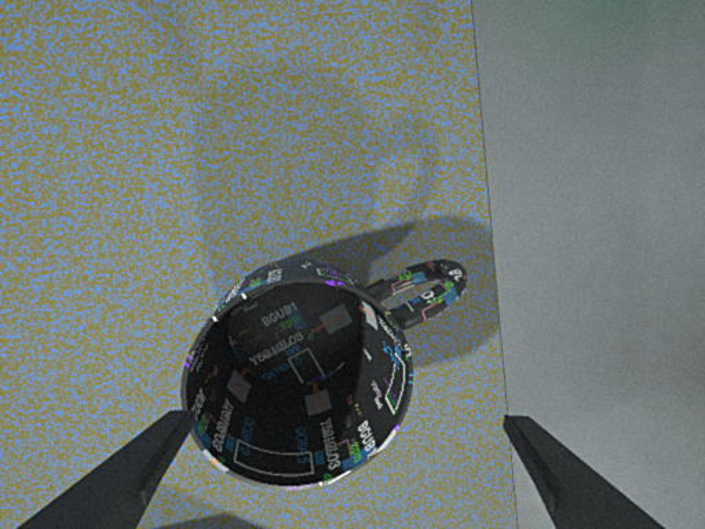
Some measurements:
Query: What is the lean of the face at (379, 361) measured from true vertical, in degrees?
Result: 4 deg
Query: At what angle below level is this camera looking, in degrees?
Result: 75 deg
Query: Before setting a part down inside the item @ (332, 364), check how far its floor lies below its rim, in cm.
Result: 7 centimetres
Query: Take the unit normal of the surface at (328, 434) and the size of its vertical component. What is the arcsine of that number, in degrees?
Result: 2 deg
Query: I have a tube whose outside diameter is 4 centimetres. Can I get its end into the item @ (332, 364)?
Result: yes
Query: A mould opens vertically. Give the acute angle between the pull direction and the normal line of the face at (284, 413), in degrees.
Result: 84 deg
